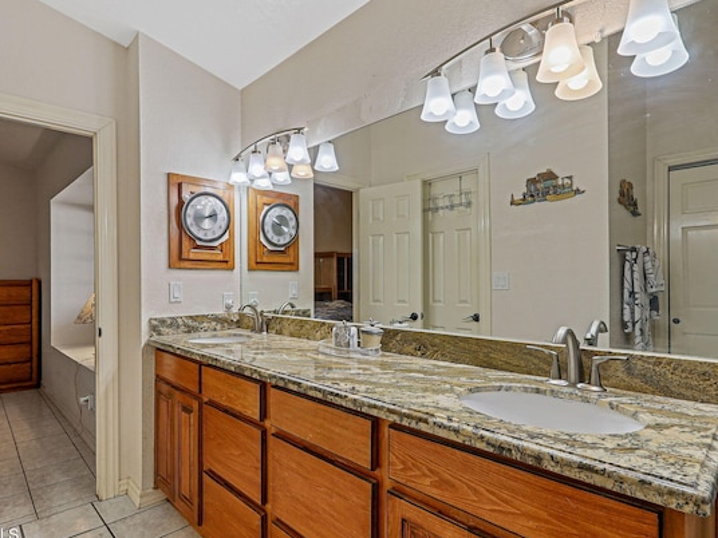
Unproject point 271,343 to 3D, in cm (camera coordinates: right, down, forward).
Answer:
(-44, 37, 208)

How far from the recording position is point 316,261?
2322mm

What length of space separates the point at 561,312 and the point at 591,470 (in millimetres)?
724

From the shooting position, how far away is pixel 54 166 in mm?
4046

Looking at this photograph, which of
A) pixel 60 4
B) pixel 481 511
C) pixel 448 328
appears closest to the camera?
pixel 481 511

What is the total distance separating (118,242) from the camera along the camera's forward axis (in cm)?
235

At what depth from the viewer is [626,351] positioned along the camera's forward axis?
47.0 inches

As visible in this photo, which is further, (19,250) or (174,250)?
(19,250)

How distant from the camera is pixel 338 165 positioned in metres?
2.19

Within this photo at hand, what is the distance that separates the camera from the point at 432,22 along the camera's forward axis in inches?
65.6

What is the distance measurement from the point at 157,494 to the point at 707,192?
2687 mm

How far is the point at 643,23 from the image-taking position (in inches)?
44.1

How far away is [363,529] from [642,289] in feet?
3.33

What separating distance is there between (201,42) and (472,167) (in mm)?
1720

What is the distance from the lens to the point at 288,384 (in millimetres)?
1329

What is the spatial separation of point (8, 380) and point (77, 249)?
1.65 meters

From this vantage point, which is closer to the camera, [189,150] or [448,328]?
[448,328]

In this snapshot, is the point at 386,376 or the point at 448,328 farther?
the point at 448,328

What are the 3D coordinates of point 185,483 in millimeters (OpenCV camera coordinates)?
(-812, 1005, 1928)

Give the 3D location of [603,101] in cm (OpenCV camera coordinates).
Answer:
(74, -51, 129)

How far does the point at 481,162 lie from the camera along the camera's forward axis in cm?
158

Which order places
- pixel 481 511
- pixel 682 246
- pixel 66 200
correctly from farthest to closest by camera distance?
1. pixel 66 200
2. pixel 682 246
3. pixel 481 511

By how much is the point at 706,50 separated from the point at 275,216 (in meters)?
2.08
